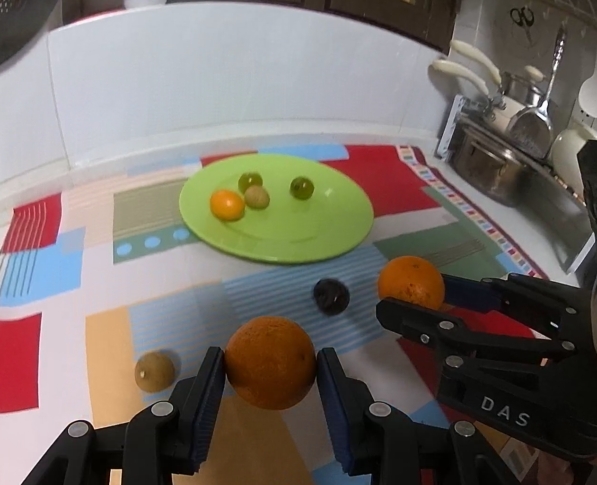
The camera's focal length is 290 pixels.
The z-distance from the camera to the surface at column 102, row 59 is 24.0 centimeters.
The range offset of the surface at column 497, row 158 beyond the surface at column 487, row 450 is 39.8 centimeters.
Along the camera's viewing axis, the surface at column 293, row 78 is 38.4 centimeters out.
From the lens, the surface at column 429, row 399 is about 18.1 centimeters away.
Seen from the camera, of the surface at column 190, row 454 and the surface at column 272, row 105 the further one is the surface at column 272, row 105.
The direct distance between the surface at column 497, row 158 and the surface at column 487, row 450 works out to 56.4 centimeters.
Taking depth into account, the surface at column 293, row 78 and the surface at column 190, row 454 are 44.4 centimeters apart.
